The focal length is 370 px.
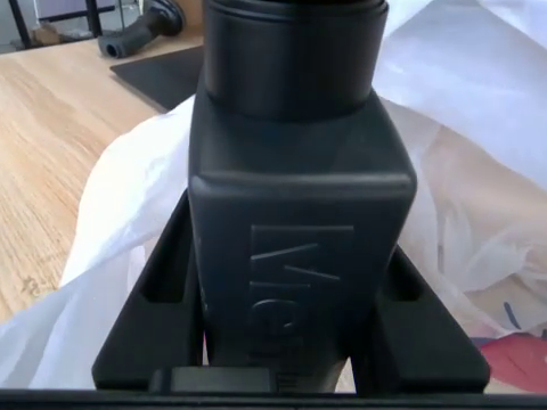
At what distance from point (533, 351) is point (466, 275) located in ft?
0.131

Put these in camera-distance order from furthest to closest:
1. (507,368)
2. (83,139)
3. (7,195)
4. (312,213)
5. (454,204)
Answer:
(83,139) > (7,195) > (454,204) > (507,368) > (312,213)

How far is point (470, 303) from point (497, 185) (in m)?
0.062

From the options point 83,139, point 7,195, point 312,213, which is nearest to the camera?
point 312,213

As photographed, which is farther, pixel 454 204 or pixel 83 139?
pixel 83 139

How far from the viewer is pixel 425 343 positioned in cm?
7.3

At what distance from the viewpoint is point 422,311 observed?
80 millimetres

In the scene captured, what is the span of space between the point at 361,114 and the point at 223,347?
57 mm

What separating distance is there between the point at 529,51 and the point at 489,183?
87mm

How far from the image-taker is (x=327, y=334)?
80mm

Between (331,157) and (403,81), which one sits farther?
(403,81)

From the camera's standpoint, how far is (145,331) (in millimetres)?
70

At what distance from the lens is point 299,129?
6.2 cm

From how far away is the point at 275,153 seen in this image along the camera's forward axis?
59 millimetres

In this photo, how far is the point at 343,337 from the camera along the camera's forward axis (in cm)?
8.2

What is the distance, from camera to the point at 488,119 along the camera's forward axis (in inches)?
5.51

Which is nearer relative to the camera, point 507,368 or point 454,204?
point 507,368

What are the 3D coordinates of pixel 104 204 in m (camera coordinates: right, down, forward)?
(-0.059, 0.000, 0.125)

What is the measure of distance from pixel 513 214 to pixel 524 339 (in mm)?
59

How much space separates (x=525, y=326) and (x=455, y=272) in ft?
0.115

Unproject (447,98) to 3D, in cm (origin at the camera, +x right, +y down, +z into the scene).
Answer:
(6.4, -3.9, 14.2)

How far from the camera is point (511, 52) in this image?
12.6cm

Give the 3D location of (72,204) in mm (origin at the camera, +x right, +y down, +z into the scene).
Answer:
(-138, 0, 245)
